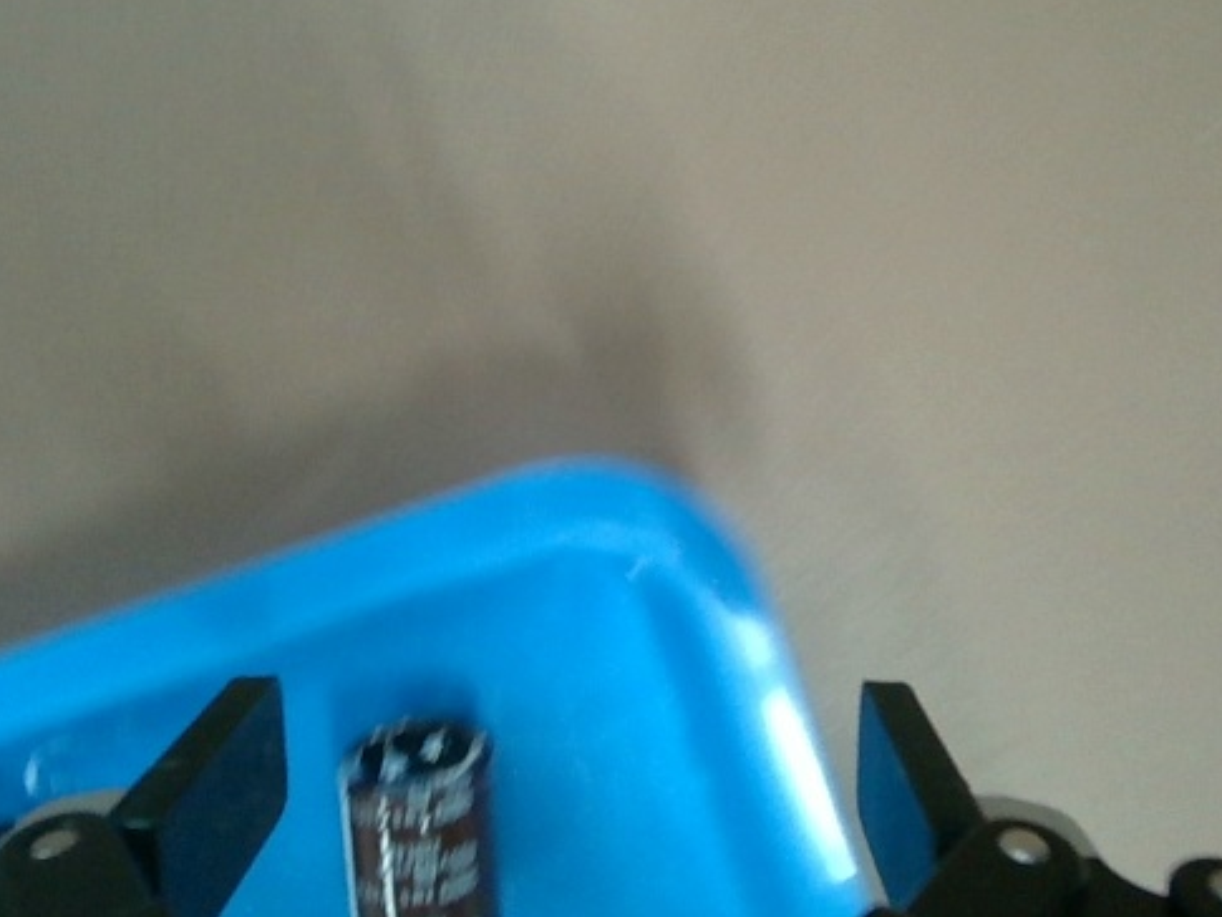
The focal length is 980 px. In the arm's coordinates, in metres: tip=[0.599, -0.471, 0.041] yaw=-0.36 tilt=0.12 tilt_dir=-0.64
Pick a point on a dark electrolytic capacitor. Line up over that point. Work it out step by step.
Dark electrolytic capacitor: at (416, 840)
Where the gripper would land: (562, 645)
Error right in the picture ≈ -0.029 m
Error up in the picture ≈ -0.029 m
Picture right, in the arm's axes = (cos(yaw), sin(yaw)) = (cos(-0.36), sin(-0.36)) = (0.936, -0.352)
Picture up, in the arm's axes = (-sin(yaw), cos(yaw)) = (0.352, 0.936)
Move = error right × picture right + error up × picture up = -0.029 × (0.936, -0.352) + (-0.029) × (0.352, 0.936) = (-0.037, -0.017) m
Goal = tip + move = (0.599, -0.471) + (-0.037, -0.017) = (0.562, -0.488) m
Distance to move = √((-0.037)² + (-0.017)²) = 0.041 m
Already lined up (within 0.02 m)? 0.041 ≥ 0.02, so no
